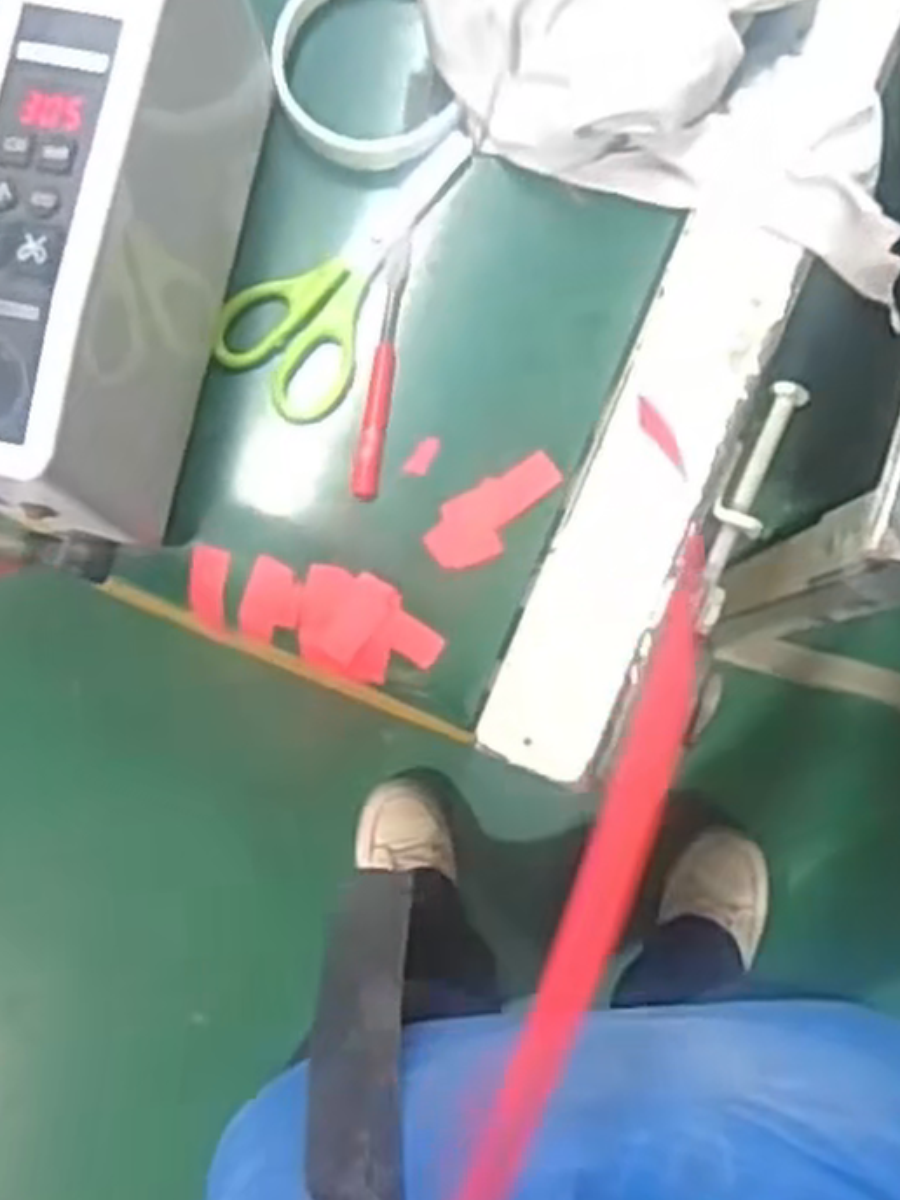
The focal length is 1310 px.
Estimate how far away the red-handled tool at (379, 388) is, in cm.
53.3
